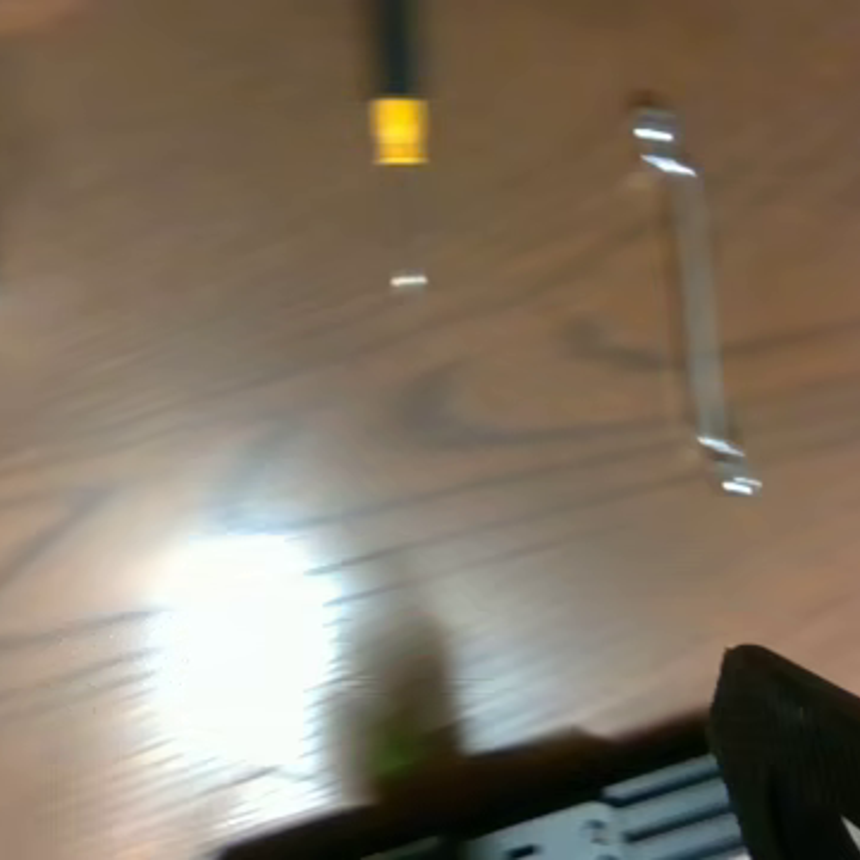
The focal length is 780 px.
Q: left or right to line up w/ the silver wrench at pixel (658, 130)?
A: right
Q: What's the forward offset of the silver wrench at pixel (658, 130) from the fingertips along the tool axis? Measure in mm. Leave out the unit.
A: 256
